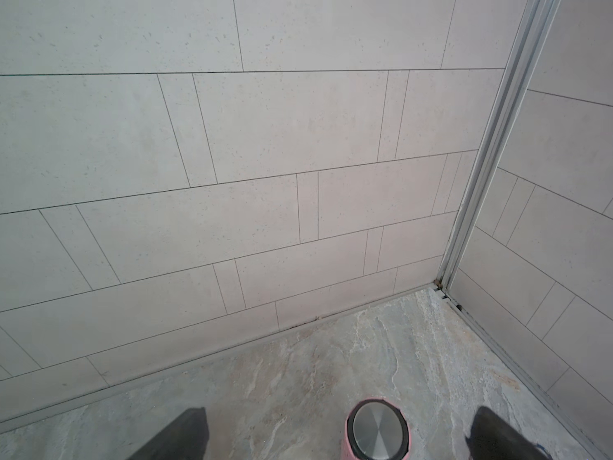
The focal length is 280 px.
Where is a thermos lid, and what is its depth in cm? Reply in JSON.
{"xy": [378, 434], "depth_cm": 25.9}
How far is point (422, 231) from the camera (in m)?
0.628
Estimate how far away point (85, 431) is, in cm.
44.9
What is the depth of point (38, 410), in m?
0.483
